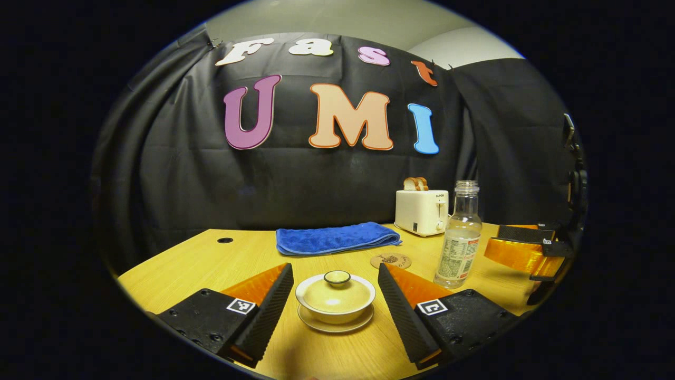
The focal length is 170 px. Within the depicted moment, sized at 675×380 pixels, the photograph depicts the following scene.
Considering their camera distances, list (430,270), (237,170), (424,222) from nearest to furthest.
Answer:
1. (430,270)
2. (424,222)
3. (237,170)

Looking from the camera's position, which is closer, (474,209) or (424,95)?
(474,209)

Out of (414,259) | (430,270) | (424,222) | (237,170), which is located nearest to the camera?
(430,270)

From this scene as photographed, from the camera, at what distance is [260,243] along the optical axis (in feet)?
1.520

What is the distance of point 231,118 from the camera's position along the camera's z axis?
19.84 inches

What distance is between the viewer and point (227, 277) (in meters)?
0.232

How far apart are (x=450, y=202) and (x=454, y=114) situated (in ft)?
1.847

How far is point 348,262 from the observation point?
1.126ft

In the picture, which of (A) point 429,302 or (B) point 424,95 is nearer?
(A) point 429,302

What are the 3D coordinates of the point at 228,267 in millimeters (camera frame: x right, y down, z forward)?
(-230, 179, 273)

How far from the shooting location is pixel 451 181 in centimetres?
67.9

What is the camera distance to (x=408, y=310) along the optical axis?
0.067 meters

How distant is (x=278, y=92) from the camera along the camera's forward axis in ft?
1.777

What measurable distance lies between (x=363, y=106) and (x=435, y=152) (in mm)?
397

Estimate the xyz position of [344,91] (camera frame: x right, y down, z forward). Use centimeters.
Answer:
(3.4, -48.9, 59.1)

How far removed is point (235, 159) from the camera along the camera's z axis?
550 mm

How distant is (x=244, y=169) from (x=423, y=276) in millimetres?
656

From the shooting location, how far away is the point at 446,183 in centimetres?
67.6

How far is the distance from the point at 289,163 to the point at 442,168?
2.198 feet

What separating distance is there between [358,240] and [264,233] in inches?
14.10

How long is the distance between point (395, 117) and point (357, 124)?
19.0cm

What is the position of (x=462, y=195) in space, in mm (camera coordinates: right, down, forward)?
(177, 3, 190)

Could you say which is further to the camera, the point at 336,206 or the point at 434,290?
the point at 336,206
